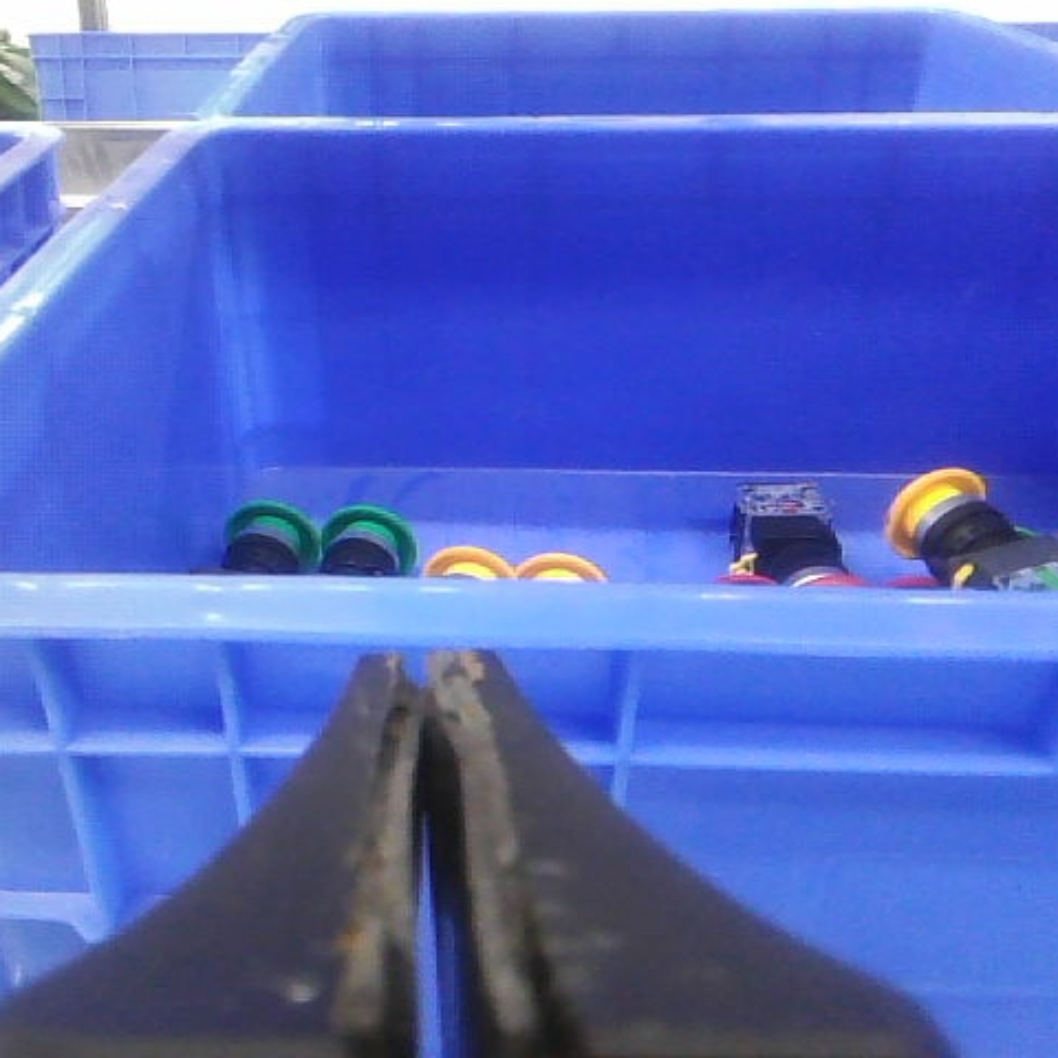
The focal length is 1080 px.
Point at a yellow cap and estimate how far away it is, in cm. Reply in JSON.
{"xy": [935, 486], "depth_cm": 38.6}
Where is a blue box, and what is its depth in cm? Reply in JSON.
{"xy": [710, 60], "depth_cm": 70.8}
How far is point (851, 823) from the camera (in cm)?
19.7
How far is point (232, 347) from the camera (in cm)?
46.3
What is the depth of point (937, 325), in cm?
46.4
